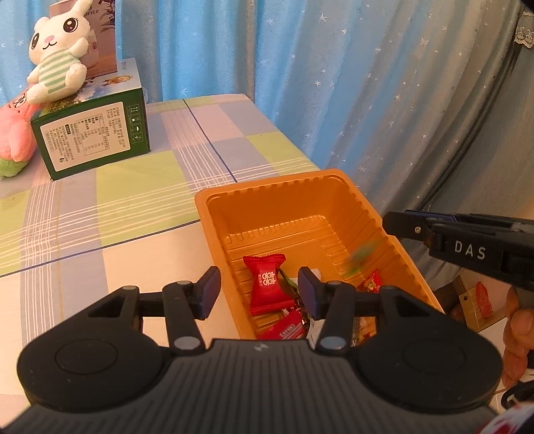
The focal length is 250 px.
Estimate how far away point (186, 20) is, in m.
0.519
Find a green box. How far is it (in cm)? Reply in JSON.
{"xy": [95, 127], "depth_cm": 32.7}
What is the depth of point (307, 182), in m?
0.336
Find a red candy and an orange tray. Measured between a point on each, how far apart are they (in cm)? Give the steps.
Red candy: pixel (269, 297), depth ≈ 26.1 cm
Orange tray: pixel (314, 217), depth ≈ 37.3 cm
Offset across the image ≈ 11.0 cm
Depth offset = 37.3 − 26.1 = 11.2 cm
Total distance = √(offset across the image² + depth offset²) = √(11.0² + 11.2²) = 15.7 cm
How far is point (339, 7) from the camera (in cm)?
49.6
